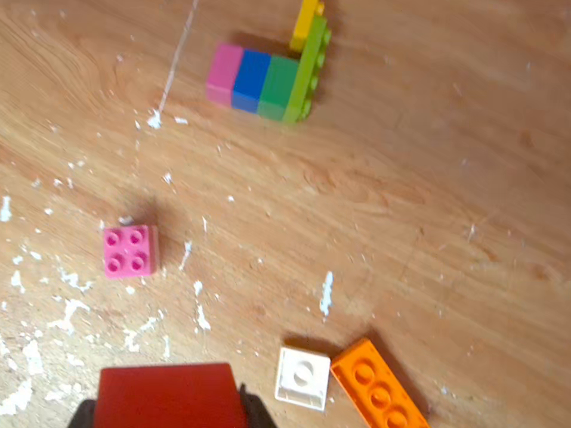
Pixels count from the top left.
For this image, is the surface at 142,60 less than 70 cm away from the camera?
yes
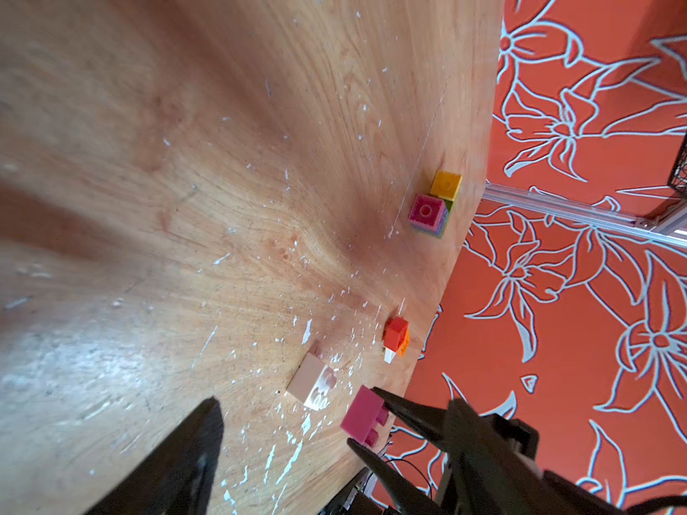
For this image, is the surface at 69,451 less than 5 cm away from the camera?
no
